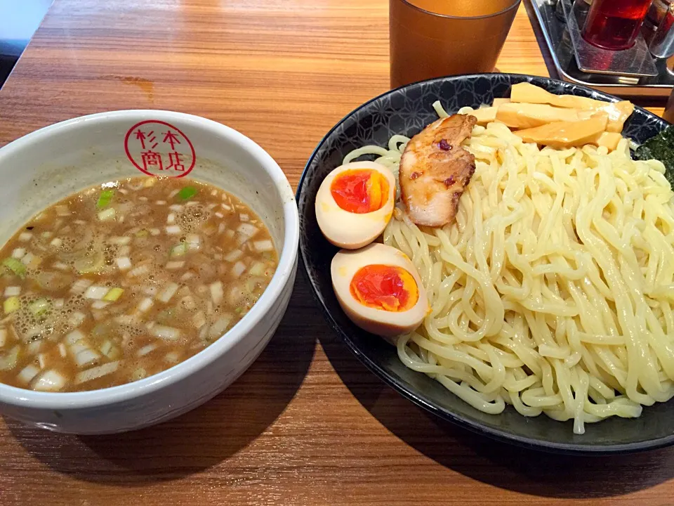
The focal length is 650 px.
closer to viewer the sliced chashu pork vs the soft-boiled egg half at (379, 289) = soft-boiled egg half
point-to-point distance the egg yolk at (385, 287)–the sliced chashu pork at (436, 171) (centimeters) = 8.5
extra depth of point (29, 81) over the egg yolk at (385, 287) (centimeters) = 15.3
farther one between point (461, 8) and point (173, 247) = point (461, 8)
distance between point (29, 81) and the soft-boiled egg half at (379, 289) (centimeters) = 32.3
